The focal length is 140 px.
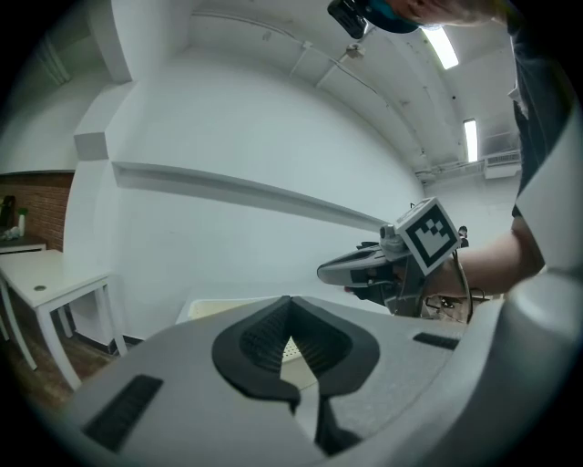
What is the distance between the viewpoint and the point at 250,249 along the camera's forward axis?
1.05m

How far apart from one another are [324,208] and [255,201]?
71.5cm

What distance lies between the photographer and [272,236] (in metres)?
1.14

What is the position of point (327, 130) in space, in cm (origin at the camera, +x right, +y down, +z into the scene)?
(40.3, -113.1, 131.9)

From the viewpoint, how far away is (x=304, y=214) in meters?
1.29

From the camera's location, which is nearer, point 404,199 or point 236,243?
point 236,243

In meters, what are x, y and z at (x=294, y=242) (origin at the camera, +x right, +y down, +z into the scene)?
(0.028, 0.097, 1.232)

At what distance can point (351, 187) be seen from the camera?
1427 millimetres

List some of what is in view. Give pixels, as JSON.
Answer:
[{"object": "thin dark cable", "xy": [459, 268]}]

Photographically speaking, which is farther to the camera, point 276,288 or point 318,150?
point 318,150

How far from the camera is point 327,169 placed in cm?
127.4

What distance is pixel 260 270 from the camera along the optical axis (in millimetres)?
1081

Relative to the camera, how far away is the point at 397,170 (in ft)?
7.17

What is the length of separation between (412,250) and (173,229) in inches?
46.54

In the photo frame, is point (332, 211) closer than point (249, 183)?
No

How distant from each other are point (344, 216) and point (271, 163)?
1005 millimetres

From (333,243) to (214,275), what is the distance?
117.5cm

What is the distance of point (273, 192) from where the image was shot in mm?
1150
